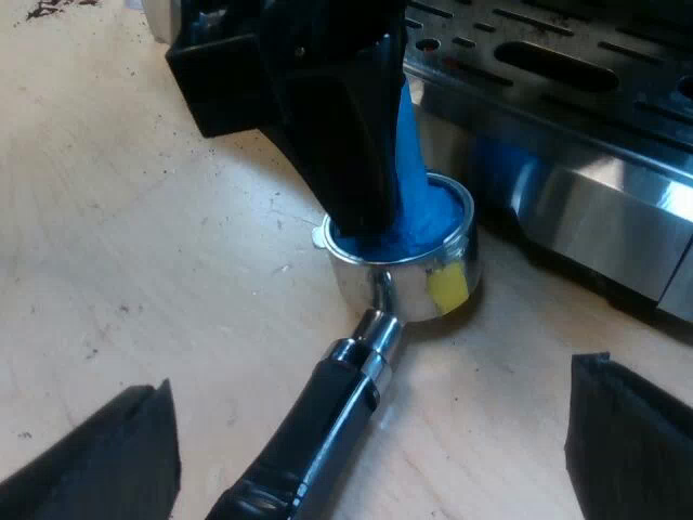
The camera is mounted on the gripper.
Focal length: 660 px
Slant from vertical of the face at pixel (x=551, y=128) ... 73°
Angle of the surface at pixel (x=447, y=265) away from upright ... 12°
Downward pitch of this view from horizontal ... 47°
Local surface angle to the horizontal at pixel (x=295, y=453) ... 8°
